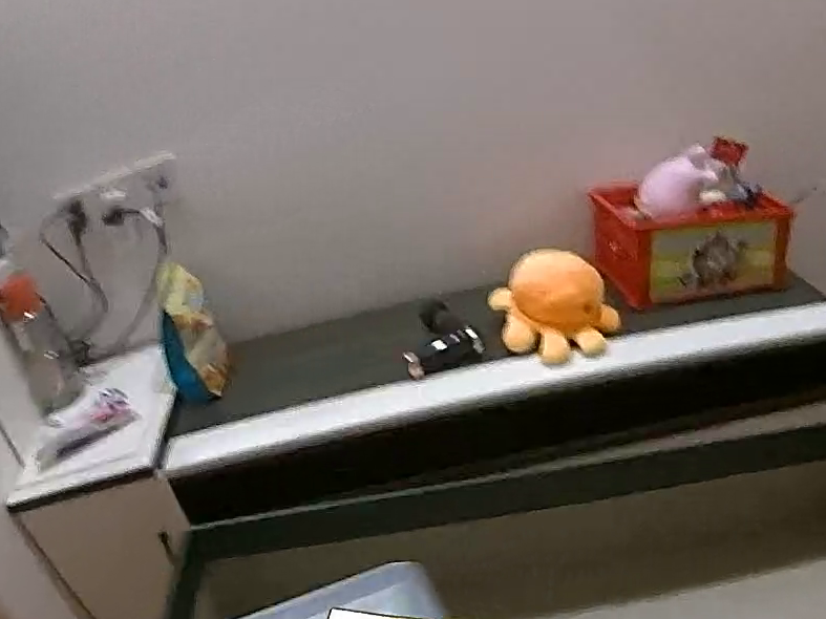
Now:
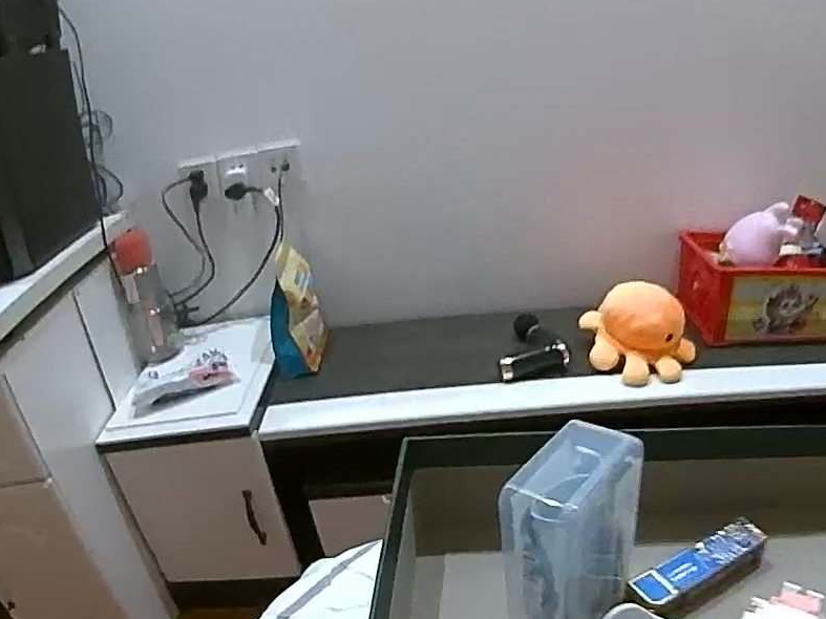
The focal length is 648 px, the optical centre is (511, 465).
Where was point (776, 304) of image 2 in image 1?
[702, 257]
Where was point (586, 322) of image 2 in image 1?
[496, 301]
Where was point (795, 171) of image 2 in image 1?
[711, 111]
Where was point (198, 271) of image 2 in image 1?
[90, 305]
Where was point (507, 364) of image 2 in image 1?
[413, 360]
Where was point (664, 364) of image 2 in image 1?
[586, 337]
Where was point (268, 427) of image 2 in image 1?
[173, 463]
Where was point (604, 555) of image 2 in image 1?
out of view
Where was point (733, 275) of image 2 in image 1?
[651, 231]
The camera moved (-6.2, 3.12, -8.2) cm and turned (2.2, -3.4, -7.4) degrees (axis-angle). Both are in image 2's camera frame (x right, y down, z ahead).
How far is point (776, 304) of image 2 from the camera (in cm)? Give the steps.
Same point in image 1: (702, 257)
Lens distortion: too large to triangulate
Estimated depth: about 112.0 cm
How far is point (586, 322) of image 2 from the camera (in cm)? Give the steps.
Same point in image 1: (496, 301)
Lens distortion: small
With the camera's turn undone = (496, 301) rotated by (-2.2, 3.4, 7.4) degrees = (554, 329)
Parallax in x = 554 - 586 = -32 px
Pixels from centre = 554 - 511 = 43 px
Depth = (focal length * move right - pixels from centre * move ahead) / parallax = (648 * (-6.2) - 43 * (-8.2)) / (-32) = (-4017.6 - (-352.6)) / (-32) = -3665 / (-32) = 114.5 cm
